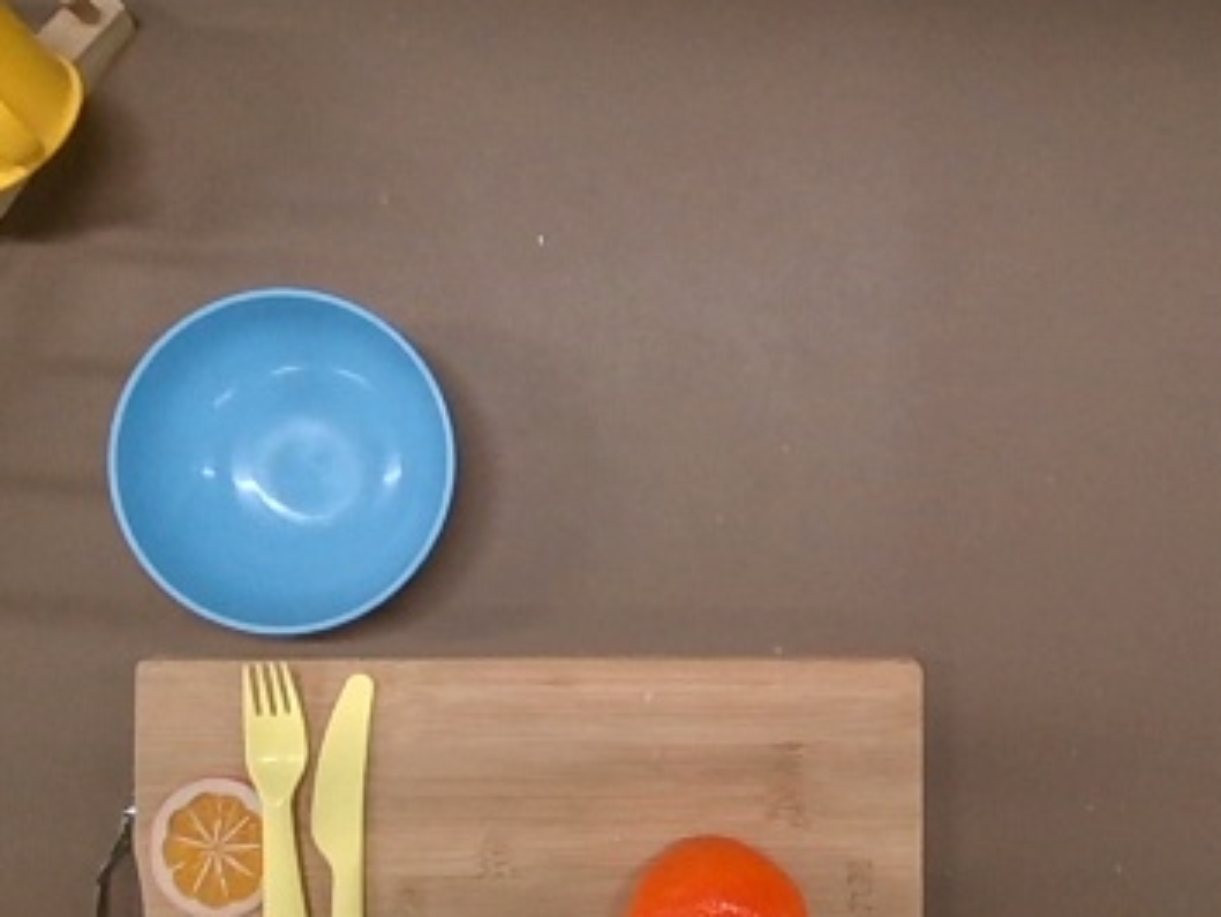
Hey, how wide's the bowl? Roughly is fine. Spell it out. Five inches.
